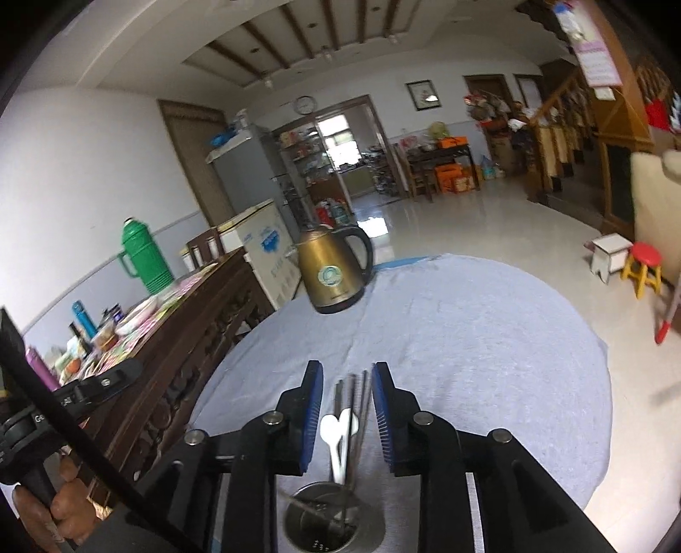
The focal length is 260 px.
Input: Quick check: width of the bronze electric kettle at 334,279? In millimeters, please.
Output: 208 mm
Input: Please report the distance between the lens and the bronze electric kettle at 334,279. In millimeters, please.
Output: 641 mm
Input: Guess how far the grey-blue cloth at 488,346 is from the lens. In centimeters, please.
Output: 39.1 cm
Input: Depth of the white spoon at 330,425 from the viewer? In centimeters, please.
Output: 38.4 cm
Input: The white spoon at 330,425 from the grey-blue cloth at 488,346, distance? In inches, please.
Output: 11.5 in
